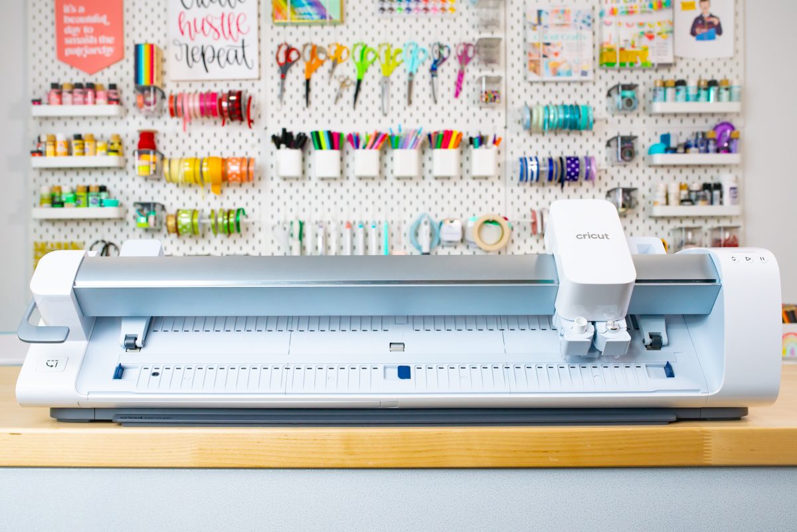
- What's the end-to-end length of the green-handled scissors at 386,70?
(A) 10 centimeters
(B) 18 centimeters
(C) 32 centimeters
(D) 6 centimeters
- (B) 18 centimeters
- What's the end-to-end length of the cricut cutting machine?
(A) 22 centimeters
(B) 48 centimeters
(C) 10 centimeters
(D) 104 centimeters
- (D) 104 centimeters
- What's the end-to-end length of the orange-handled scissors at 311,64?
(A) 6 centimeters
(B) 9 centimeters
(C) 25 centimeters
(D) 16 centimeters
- (D) 16 centimeters
